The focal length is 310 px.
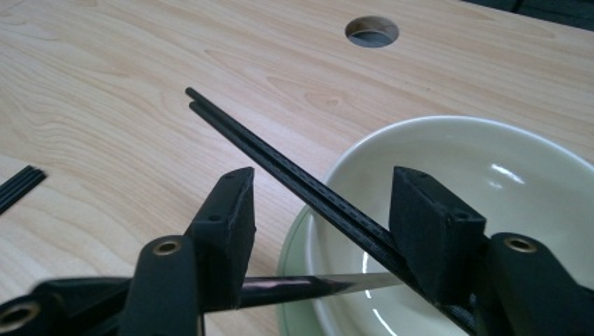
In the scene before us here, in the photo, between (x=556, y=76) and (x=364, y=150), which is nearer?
(x=364, y=150)

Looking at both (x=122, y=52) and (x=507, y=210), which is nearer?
(x=507, y=210)

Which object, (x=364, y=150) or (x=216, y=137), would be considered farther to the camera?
(x=216, y=137)

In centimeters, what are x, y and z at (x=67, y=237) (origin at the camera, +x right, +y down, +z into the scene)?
(-14.8, 4.5, 19.6)

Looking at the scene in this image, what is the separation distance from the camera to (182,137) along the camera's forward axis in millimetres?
233

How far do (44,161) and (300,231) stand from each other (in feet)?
0.672

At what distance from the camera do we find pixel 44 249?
0.631ft

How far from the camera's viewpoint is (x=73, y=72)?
0.937ft

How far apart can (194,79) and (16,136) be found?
0.491ft

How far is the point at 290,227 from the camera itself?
18.7 centimetres

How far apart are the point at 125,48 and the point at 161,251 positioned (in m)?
0.306

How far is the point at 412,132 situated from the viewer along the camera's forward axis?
13.7cm

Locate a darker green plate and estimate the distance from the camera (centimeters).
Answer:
[293,268], 17.2 centimeters

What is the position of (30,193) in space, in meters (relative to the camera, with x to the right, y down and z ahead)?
(-0.190, 0.019, 0.216)

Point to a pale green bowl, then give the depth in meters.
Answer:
(478, 168), 0.143 meters

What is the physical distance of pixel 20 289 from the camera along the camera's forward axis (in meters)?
0.180

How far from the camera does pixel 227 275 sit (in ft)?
0.230

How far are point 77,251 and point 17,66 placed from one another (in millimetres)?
230

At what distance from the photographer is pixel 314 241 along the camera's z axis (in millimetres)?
111
